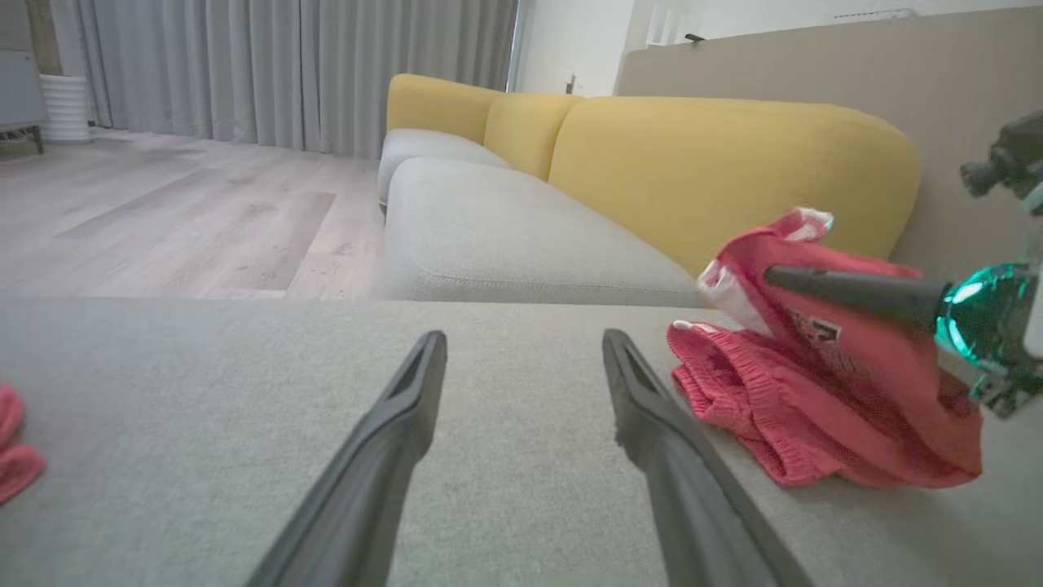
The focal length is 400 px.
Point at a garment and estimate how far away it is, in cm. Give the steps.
Pixel: (824, 384)
Edges: (755, 230), (864, 485)
Apparent size = √((864 - 755)² + (485 - 230)²) = 277 px
True size ≈ 16.9 cm
Distance = focal length · true size / apparent size = 400 · 16.9 / 277 = 24.4 cm
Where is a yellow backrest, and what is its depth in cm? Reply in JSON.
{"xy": [693, 168], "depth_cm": 84.7}
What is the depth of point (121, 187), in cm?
161.3
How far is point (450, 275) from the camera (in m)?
0.564
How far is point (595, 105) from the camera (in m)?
1.349
